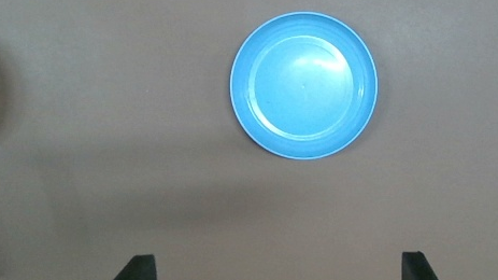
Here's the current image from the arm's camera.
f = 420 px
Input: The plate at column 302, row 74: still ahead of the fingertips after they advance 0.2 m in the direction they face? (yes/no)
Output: yes
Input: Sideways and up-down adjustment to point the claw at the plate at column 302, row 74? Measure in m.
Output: 0.009 m to the right, 0.058 m up
